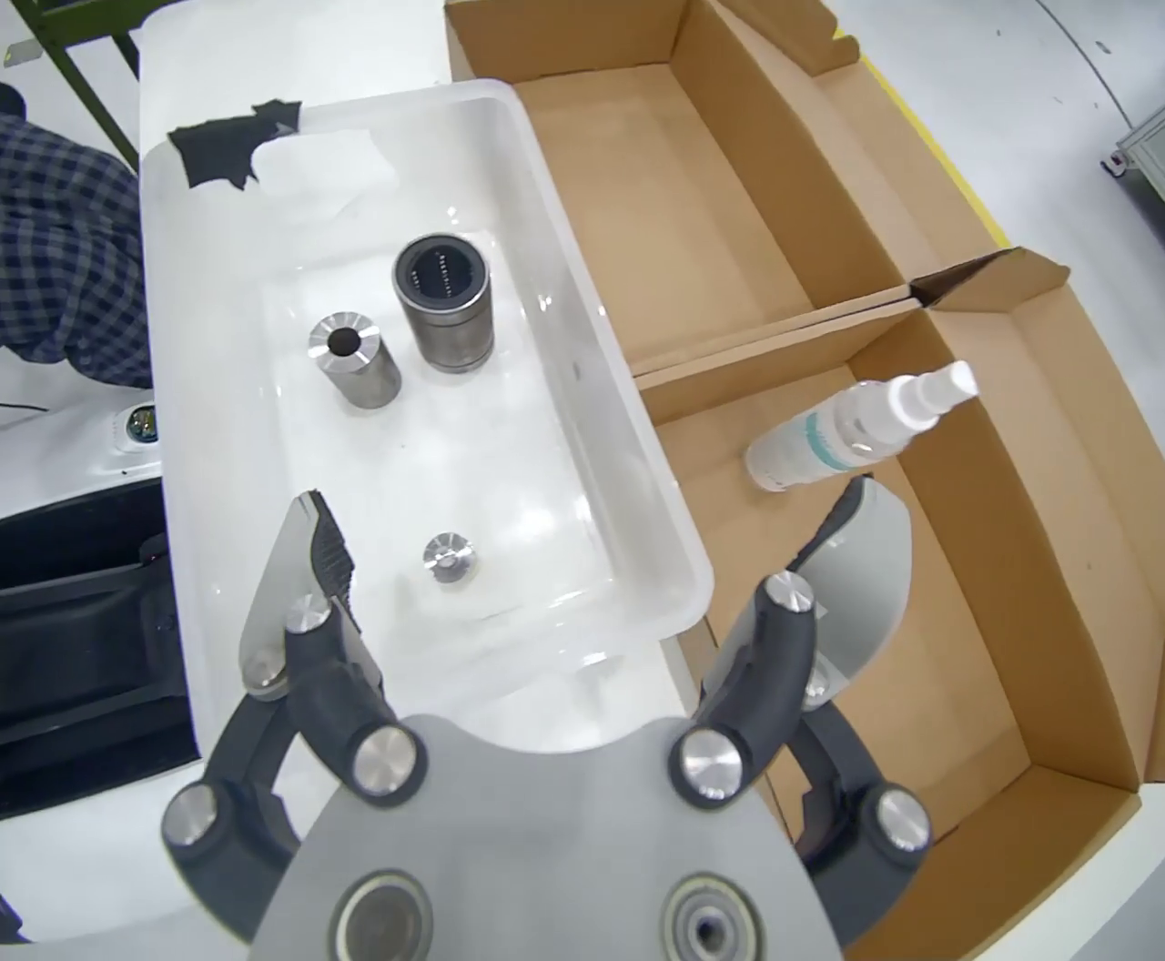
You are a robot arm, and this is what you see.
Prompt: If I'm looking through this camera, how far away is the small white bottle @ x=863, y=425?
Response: 19.2 centimetres.

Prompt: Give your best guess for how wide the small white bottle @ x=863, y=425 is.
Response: 3.6 centimetres

